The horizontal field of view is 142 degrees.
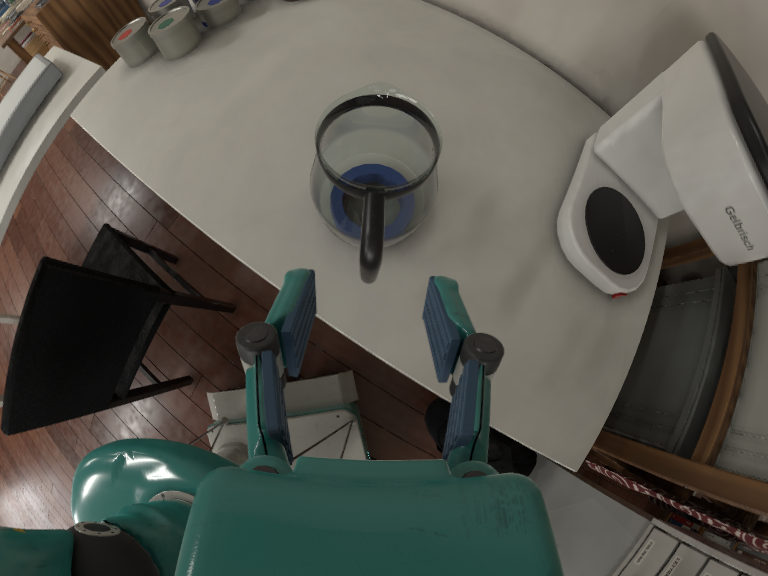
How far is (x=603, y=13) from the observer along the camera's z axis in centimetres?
27.7

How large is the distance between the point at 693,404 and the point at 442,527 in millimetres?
690

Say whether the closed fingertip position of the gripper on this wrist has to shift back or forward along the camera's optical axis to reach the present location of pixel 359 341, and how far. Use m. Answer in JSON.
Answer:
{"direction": "forward", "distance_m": 0.216}

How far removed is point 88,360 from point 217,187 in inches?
19.98

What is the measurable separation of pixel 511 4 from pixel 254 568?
71.6cm

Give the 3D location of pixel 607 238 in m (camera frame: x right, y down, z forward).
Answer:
(0.315, -0.070, 0.355)

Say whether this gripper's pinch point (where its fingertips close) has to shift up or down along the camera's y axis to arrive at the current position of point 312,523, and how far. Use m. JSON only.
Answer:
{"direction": "down", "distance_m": 0.030}

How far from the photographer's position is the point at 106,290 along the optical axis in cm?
42.8

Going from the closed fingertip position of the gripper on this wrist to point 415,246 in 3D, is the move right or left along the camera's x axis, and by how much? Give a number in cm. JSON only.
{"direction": "right", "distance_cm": 4.4}

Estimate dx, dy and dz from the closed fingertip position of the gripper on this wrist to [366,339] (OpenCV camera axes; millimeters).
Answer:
(-14, 49, 217)

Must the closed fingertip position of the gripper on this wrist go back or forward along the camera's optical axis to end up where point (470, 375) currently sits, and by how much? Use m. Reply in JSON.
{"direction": "back", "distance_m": 0.045}

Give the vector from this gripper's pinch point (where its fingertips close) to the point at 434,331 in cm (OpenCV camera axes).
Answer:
(2.7, 0.9, -0.7)

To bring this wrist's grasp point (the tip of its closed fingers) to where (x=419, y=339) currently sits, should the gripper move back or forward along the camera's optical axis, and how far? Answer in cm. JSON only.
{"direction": "forward", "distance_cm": 22.1}

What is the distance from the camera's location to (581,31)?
1.110 ft

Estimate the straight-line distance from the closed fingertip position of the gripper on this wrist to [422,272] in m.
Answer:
0.24

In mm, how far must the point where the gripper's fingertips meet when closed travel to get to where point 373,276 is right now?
125

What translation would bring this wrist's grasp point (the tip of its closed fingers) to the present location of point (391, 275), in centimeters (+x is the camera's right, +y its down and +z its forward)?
(1.5, -2.4, 22.9)

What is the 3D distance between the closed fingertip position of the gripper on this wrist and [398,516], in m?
0.10

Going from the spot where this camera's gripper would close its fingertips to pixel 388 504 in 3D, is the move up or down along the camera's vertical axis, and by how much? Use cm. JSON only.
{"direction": "down", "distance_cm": 2.8}

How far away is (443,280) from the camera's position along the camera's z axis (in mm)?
136
